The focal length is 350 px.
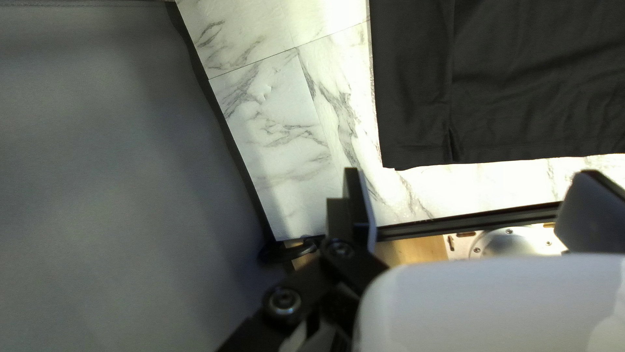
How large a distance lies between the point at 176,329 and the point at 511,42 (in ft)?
1.816

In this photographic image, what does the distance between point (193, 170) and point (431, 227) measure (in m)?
0.378

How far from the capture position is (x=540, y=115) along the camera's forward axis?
17.89 inches

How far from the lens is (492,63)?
0.445 m

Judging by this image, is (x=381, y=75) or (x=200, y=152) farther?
(x=200, y=152)

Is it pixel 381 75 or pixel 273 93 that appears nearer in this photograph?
pixel 381 75

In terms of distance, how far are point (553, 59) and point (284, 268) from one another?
561 millimetres

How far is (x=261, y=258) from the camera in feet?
2.169

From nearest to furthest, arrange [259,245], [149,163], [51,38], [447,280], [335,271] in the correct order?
[447,280] < [335,271] < [51,38] < [149,163] < [259,245]

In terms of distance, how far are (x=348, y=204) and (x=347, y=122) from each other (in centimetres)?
42.2

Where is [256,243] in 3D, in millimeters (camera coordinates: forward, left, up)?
(662, 107, -106)

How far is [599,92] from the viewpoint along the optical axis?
42.7 centimetres

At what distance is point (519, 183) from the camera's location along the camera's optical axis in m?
0.501

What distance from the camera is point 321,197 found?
1.974 ft

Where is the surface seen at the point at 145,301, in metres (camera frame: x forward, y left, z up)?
(0.434, 0.206, -0.141)

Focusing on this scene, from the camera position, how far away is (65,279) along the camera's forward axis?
356 mm

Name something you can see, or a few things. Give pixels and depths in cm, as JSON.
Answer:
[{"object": "shirt", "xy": [521, 85], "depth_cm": 44.7}, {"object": "grey curtain", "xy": [117, 163], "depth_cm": 43.2}]

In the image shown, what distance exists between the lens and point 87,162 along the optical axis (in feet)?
1.309
